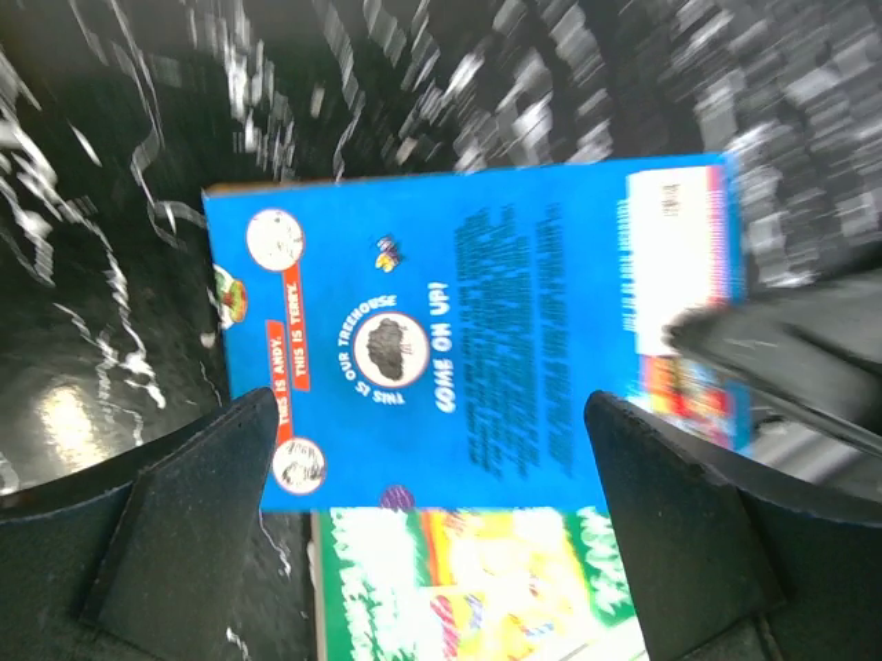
- Compute the distance along the gripper's forward axis from the finger tips to the blue book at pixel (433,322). No need to be exact.
- About 2 inches
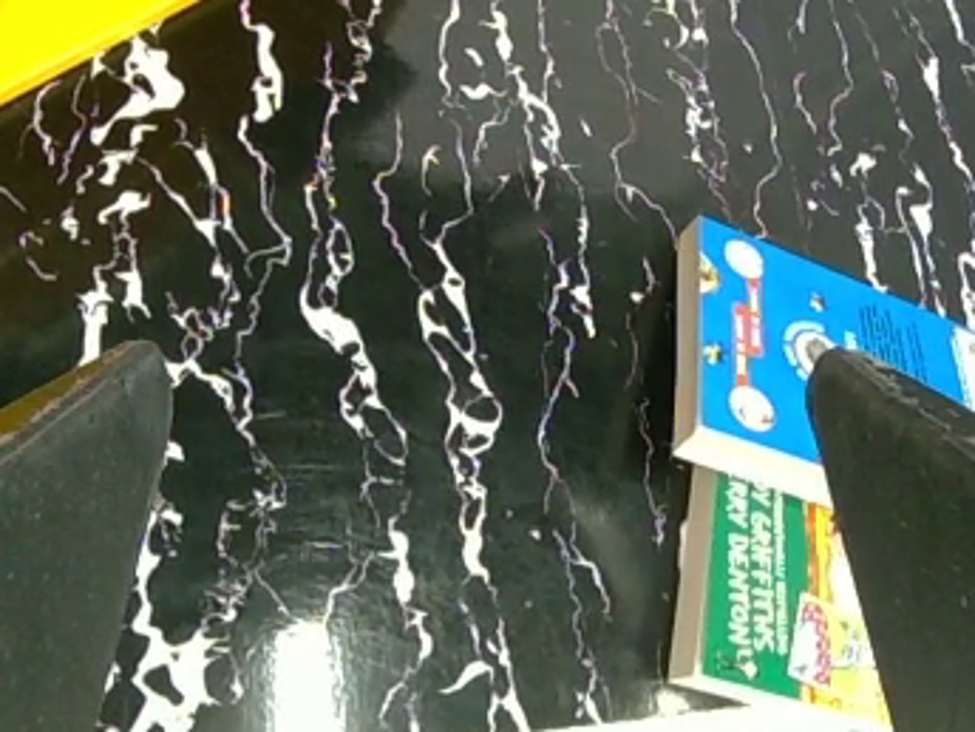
- Compute the distance along the gripper's forward axis from the finger tips to the blue book. No need to be exact.
- About 10 inches
